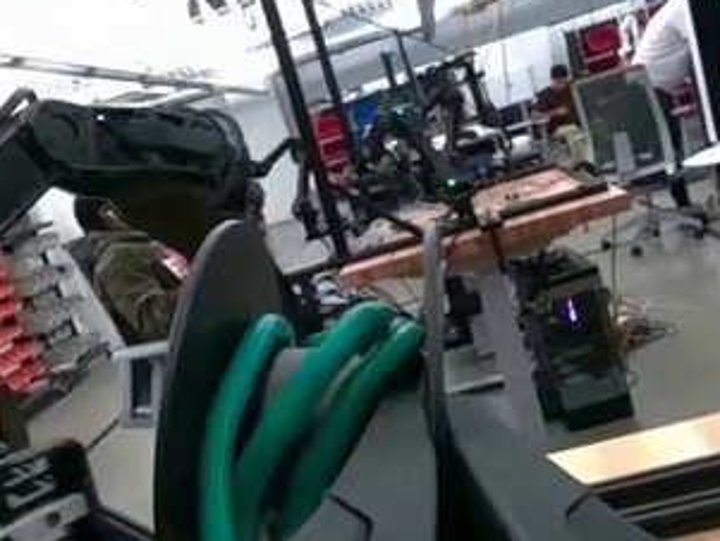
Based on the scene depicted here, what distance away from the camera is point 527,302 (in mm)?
2760

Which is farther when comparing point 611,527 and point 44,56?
point 44,56

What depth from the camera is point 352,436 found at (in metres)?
0.110

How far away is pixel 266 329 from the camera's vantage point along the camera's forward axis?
0.406 feet

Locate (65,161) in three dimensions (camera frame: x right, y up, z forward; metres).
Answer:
(-0.162, 0.060, 0.424)

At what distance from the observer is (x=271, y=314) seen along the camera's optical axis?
13.5 centimetres

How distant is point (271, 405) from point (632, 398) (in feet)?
9.568

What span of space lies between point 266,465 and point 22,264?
5.872m

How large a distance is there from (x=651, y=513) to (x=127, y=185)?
18.17 inches

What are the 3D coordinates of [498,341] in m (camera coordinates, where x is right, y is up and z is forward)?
(0.414, -0.211, 2.299)

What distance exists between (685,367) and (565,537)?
314.5cm

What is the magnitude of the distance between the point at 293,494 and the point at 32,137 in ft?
1.170

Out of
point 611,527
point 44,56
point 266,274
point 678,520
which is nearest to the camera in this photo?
point 611,527

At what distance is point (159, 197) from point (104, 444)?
3.817m

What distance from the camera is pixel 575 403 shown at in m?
2.722

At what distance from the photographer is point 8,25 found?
5173 millimetres

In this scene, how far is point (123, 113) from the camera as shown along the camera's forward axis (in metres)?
0.451

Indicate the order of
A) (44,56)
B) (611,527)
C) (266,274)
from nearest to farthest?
(611,527), (266,274), (44,56)

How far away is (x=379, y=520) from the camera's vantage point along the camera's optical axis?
0.219ft

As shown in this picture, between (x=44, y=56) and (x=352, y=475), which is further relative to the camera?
(x=44, y=56)

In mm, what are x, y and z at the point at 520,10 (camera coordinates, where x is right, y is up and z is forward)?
(1114, 1799, 5412)

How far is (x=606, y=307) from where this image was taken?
2.814 m
